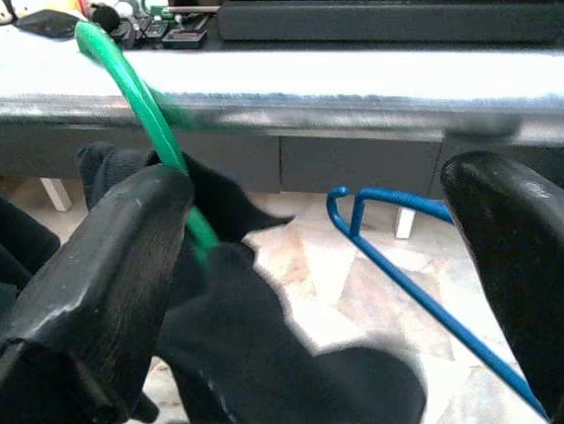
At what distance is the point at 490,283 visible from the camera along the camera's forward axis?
85 millimetres

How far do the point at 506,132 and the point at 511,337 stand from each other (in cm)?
5.1

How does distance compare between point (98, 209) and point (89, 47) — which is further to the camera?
point (89, 47)

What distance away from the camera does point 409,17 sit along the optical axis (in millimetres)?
865

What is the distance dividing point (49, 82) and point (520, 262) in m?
0.13

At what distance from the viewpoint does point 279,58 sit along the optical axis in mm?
105

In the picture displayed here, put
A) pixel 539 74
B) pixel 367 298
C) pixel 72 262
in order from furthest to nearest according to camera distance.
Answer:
pixel 367 298 > pixel 539 74 > pixel 72 262

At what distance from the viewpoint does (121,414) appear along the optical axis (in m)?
0.07

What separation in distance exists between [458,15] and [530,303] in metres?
0.96

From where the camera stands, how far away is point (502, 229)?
0.256 feet

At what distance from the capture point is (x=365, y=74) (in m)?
0.10

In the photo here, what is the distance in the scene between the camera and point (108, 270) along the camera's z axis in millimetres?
61

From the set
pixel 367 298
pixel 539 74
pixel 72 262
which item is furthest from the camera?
pixel 367 298

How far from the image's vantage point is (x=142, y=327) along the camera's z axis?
0.07 m

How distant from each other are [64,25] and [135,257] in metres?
1.10

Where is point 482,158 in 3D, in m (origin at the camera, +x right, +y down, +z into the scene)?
(0.045, -0.012, 0.090)

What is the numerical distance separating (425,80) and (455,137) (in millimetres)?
17

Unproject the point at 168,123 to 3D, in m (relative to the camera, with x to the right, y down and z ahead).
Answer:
(-0.031, -0.024, 0.108)

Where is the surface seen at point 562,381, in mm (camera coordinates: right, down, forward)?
(46, 28, 67)

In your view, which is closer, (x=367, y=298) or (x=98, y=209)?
(x=98, y=209)

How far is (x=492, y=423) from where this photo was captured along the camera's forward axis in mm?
847

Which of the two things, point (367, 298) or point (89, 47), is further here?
point (367, 298)

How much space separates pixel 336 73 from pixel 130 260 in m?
0.07
